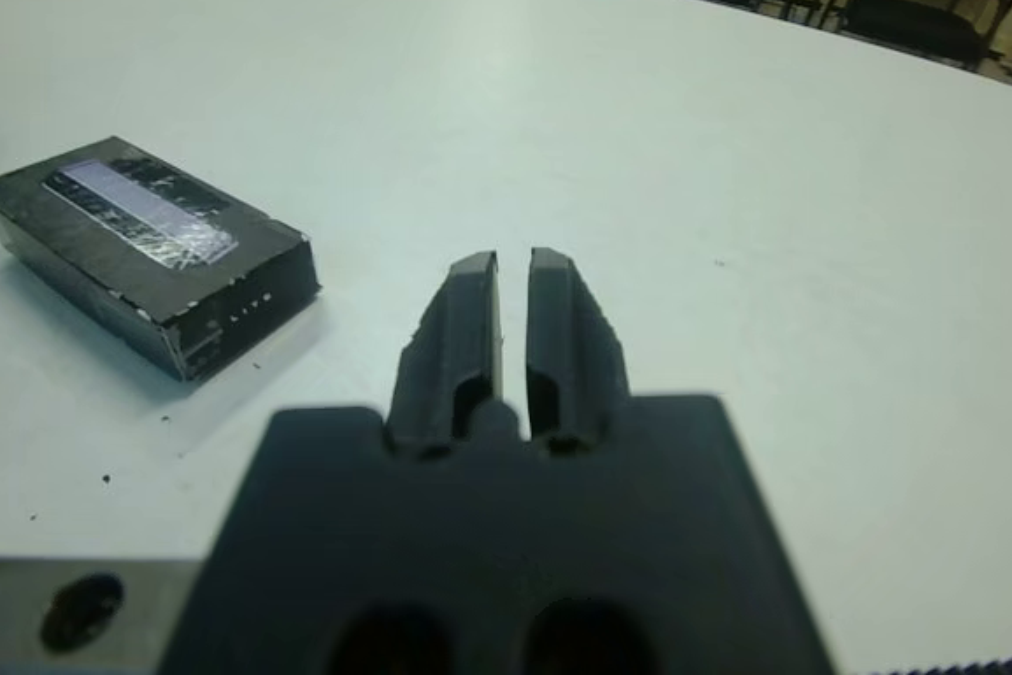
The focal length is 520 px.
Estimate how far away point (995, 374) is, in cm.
19.7
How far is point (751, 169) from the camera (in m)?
0.295
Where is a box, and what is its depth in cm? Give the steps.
Location: (174, 263)
Endpoints: (89, 316), (191, 177)
Size in the image = sqrt((191 - 89)**2 + (316 - 177)**2) = 172 px
Real size ~ 5.9 cm
Distance = focal length * real size / size in the image = 520 * 5.9 / 172 = 17.8 cm
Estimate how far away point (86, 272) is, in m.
0.159
